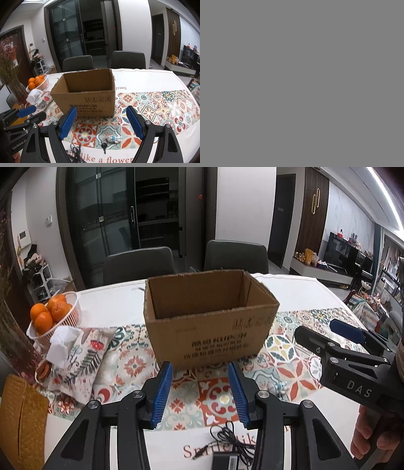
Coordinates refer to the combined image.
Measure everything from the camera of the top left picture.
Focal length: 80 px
the spot at (x=97, y=145) z distance from camera (cm) = 22
the key at (x=113, y=138) z distance from camera (cm) = 21
which farther the spot at (x=94, y=45) vs the spot at (x=138, y=93) = spot at (x=94, y=45)
the key at (x=113, y=138) to the spot at (x=138, y=93) straight line (cm) = 28
camera proximity the spot at (x=97, y=106) vs the spot at (x=127, y=41) = spot at (x=97, y=106)
the spot at (x=100, y=114) distance from lens (cm) = 29
the spot at (x=84, y=29) z-depth (cm) = 270
